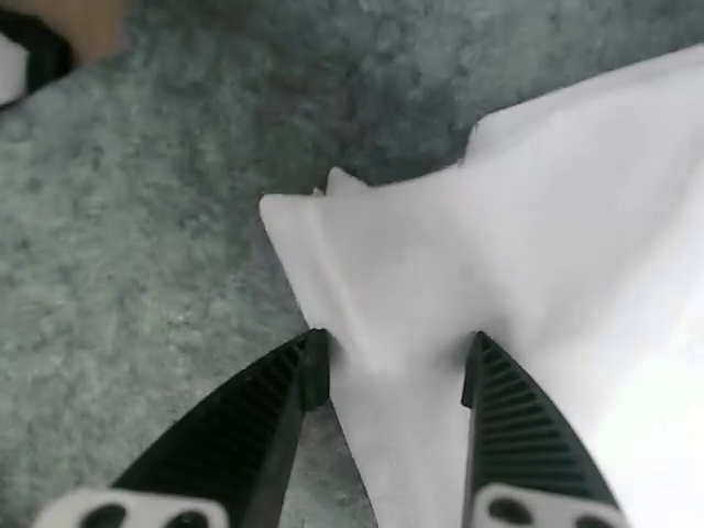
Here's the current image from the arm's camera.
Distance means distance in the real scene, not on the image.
The spot at pixel 565,134 and the spot at pixel 354,138 are 4.6 cm apart.
Of the spot at pixel 99,451 and the spot at pixel 502,442, the shallower in depth is the spot at pixel 502,442.
Relative to the camera, the spot at pixel 189,453 sits at a depth of 8.6 cm.
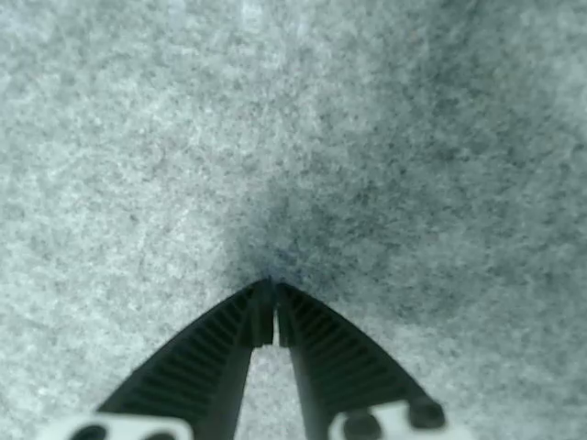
The spot at pixel 511,253 and the spot at pixel 520,410 are 5.5 cm apart.
Of the spot at pixel 520,410 and the spot at pixel 403,50, the shallower in depth is the spot at pixel 403,50.
Relative to the camera, the spot at pixel 442,82 sits at a depth of 9.6 cm.
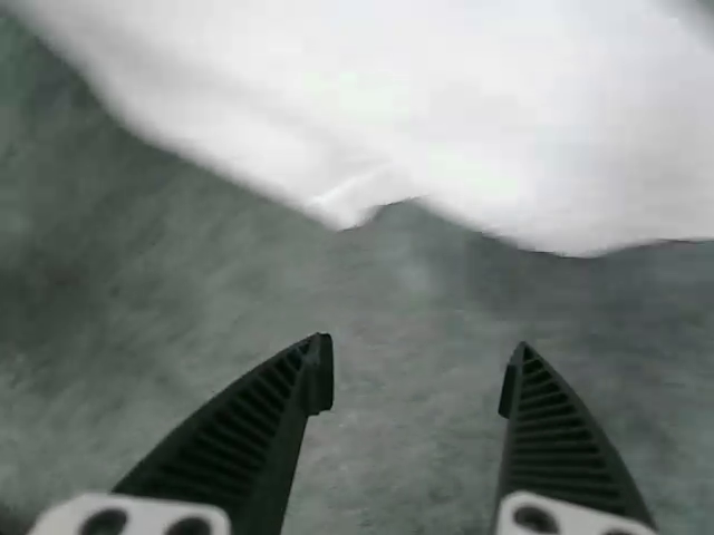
The spot at pixel 61,379 and the spot at pixel 5,388 are 2.6 cm apart.
Of the spot at pixel 321,266 and the spot at pixel 518,414, the shallower in depth is the spot at pixel 518,414.
Relative to the camera, the spot at pixel 256,253 sits at a depth of 20.1 cm.
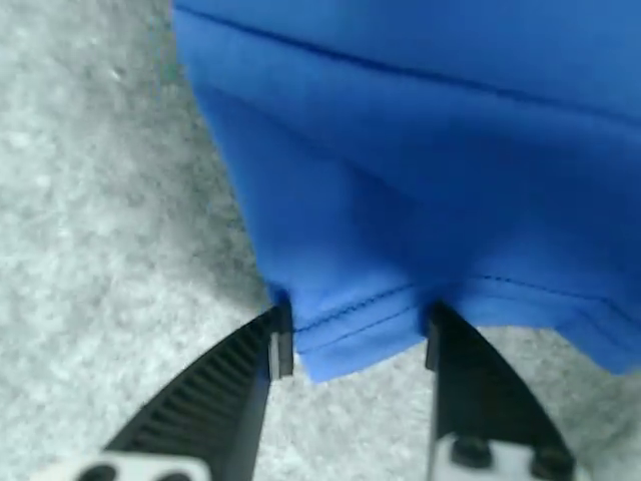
The spot at pixel 461,19 and the spot at pixel 405,449 are 12.4 cm apart.
Of the spot at pixel 277,306 and the spot at pixel 499,379, the shallower in depth is the spot at pixel 499,379.
Relative to the camera, the spot at pixel 405,449 sits at a depth of 14.6 cm.
